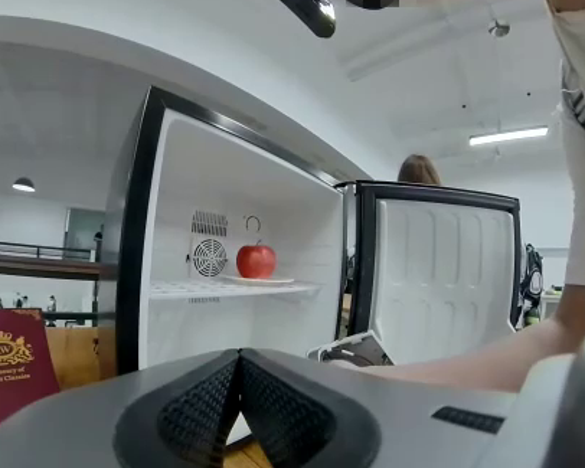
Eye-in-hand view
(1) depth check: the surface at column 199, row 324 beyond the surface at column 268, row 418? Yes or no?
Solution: yes
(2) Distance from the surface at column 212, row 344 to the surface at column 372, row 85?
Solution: 3373 millimeters
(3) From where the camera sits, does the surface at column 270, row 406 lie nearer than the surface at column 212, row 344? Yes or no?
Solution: yes
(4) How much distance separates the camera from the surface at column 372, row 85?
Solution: 2635 millimeters
